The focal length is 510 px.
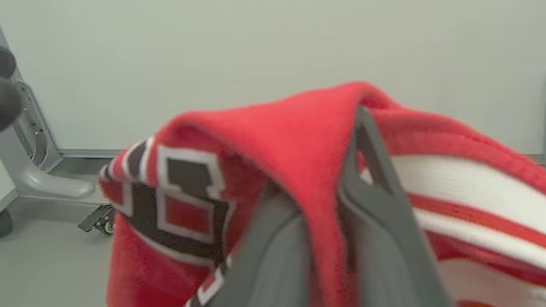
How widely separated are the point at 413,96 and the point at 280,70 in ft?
0.710

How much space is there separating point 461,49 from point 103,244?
67.9 centimetres

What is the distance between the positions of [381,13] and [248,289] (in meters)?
0.706

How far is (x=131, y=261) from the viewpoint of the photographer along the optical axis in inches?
6.17

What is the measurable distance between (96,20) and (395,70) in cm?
51.4

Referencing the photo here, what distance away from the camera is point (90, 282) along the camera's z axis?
2.861 feet

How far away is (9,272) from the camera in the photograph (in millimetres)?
935

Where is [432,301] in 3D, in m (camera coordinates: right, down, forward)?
(0.020, 0.018, 0.066)

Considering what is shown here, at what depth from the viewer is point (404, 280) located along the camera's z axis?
0.069 meters

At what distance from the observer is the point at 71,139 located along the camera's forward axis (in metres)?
1.063

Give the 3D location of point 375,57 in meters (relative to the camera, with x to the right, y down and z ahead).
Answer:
(0.157, -0.145, 0.763)

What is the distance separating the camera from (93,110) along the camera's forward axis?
99.9 centimetres

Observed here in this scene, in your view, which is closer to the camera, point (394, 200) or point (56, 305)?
point (394, 200)

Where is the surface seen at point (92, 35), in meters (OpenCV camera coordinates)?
(-0.317, -0.207, 0.900)

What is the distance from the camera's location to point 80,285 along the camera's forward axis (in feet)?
2.855

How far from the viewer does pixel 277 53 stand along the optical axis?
81.0 centimetres

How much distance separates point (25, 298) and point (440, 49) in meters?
0.756

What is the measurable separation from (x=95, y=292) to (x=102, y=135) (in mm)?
316

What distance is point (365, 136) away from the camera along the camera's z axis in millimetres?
95
